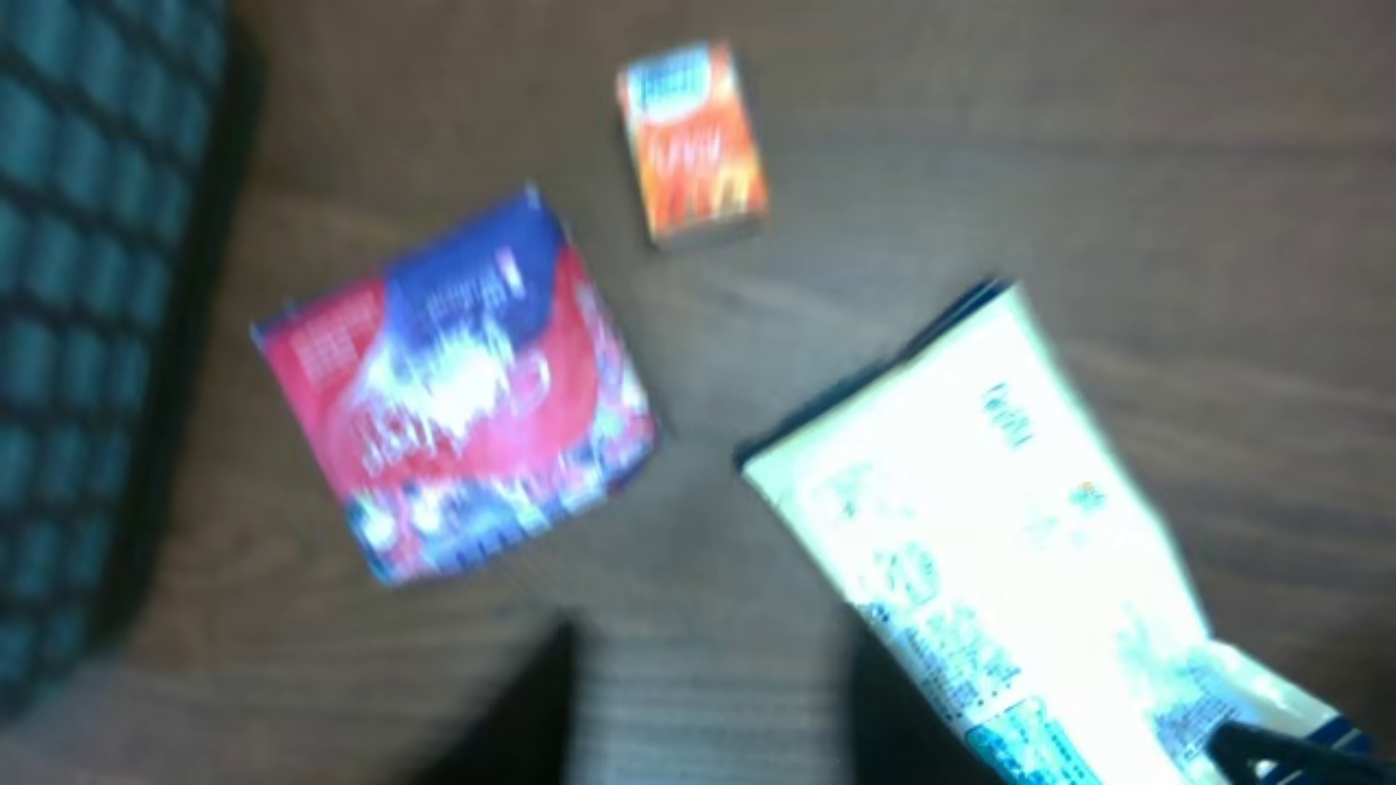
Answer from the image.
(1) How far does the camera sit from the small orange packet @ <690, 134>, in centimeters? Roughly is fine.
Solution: roughly 31 cm
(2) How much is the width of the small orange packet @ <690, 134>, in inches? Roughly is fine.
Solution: roughly 2 in
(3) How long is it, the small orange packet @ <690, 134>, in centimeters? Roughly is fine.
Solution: roughly 8 cm
